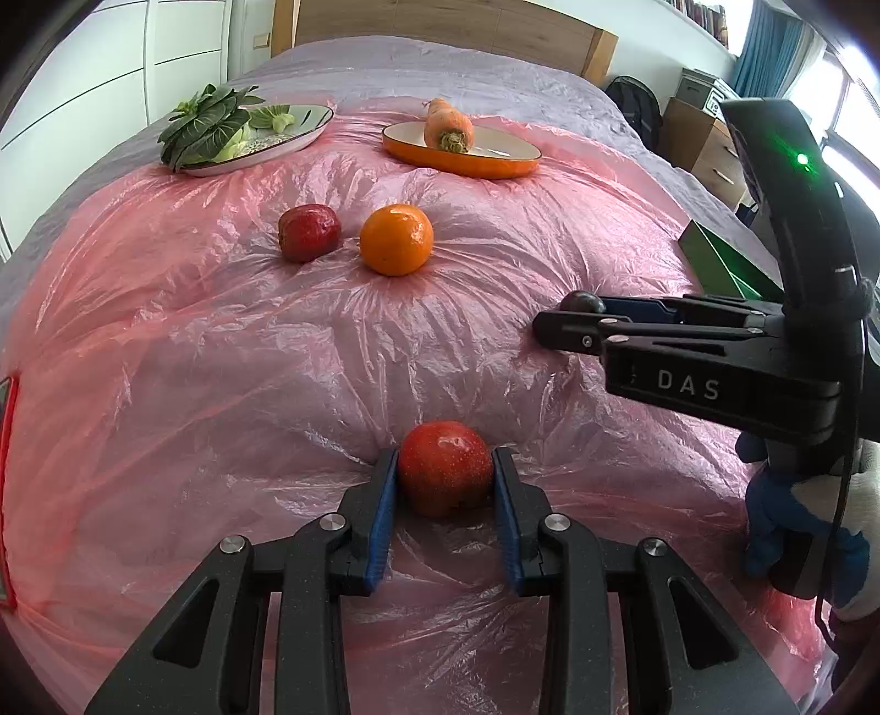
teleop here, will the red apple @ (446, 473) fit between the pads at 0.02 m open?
No.
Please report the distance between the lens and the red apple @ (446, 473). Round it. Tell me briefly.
In this image, the depth of the red apple @ (446, 473) is roughly 10 cm.
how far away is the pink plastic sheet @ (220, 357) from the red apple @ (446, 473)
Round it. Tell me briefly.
The distance from the red apple @ (446, 473) to the pink plastic sheet @ (220, 357) is 10 cm.
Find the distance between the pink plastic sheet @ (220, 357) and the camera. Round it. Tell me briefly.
In camera coordinates, the pink plastic sheet @ (220, 357) has a depth of 12 cm.
